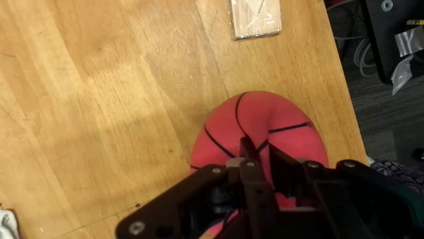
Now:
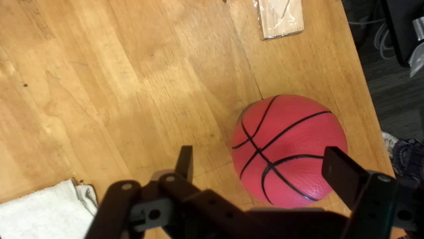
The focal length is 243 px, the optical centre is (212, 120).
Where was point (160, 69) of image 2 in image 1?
[109, 67]
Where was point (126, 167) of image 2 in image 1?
[60, 188]
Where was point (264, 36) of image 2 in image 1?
[236, 35]
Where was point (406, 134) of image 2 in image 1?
[381, 154]
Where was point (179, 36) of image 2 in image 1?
[134, 28]
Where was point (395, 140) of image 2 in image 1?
[371, 160]
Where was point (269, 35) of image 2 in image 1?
[242, 34]
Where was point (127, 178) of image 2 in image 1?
[61, 201]
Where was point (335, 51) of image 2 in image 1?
[316, 58]
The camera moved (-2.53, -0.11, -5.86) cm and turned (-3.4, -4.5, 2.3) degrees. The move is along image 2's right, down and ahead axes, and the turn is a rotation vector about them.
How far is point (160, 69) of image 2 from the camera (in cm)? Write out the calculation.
In image 1: (109, 67)
Lens distortion: small
Corrected for the turn = (109, 67) rotated by (3.4, 4.5, -2.3) degrees = (127, 57)
Shift in x = 127 − 160 = -33 px
Pixels from centre = 127 − 212 = -85 px
Depth = (focal length × move right − pixels from centre × move ahead) / shift = (243 × (-2.53) − (-85) × (-5.86)) / (-33) = (-614.79 − 498.1) / (-33) = -1112.89 / (-33) = 33.7 cm
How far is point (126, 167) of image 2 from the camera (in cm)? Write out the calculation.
In image 1: (60, 188)
Lens distortion: small
Corrected for the turn = (60, 188) rotated by (3.4, 4.5, -2.3) degrees = (90, 175)
Shift in x = 90 − 126 = -36 px
Pixels from centre = 90 − 212 = -122 px
Depth = (focal length × move right − pixels from centre × move ahead) / shift = (243 × (-2.53) − (-122) × (-5.86)) / (-36) = (-614.79 − 714.92) / (-36) = -1329.71 / (-36) = 36.9 cm
